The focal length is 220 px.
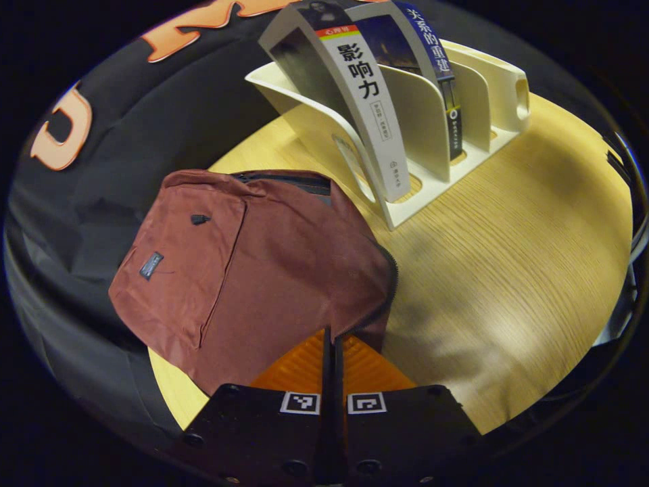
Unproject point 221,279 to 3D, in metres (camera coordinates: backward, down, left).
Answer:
(-0.220, 0.045, 0.116)

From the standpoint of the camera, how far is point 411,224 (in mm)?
199

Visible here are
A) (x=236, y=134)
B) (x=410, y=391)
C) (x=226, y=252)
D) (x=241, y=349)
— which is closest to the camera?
(x=410, y=391)

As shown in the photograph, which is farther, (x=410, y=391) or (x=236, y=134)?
(x=236, y=134)

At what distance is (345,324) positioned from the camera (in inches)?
5.99

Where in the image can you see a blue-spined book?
(435,74)

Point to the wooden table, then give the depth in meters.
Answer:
[502, 257], 0.151 meters

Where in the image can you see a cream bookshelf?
(482, 101)

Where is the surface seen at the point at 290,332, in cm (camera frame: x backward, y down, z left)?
(-16.9, 8.6, 2.9)

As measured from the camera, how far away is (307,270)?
19.2cm

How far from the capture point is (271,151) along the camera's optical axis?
16.04 inches

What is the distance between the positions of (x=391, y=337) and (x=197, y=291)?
22.2cm

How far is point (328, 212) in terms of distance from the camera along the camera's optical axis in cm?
19.9

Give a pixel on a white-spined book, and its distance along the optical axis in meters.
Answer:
[367, 115], 0.127 meters

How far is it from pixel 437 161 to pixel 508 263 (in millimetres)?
133

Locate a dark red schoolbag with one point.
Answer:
[258, 270]

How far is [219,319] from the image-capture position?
0.196 m

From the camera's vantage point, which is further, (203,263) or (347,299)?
(203,263)

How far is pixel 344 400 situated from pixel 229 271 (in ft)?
0.643

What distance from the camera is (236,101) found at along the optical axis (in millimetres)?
368

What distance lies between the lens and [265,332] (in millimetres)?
175

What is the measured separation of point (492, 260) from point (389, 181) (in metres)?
0.129
